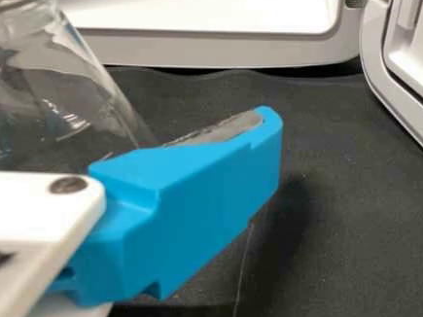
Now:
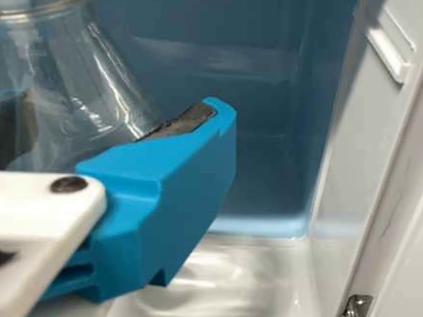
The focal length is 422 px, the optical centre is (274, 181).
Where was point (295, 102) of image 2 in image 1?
out of view
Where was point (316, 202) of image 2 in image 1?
out of view
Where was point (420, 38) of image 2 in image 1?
out of view
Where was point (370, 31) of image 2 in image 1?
out of view
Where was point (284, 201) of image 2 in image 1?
out of view
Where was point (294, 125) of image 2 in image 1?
out of view
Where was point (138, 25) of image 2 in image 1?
out of view
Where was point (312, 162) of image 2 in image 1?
out of view
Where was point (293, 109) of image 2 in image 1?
out of view
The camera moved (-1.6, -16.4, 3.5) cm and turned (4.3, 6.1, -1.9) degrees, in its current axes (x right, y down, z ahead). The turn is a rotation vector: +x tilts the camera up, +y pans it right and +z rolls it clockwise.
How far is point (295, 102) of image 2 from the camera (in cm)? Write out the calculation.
Match in image 1: out of view, so can't triangulate
Estimated depth ≈ 37.0 cm
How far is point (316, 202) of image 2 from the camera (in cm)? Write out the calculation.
Match in image 1: out of view, so can't triangulate
Estimated depth ≈ 26.8 cm
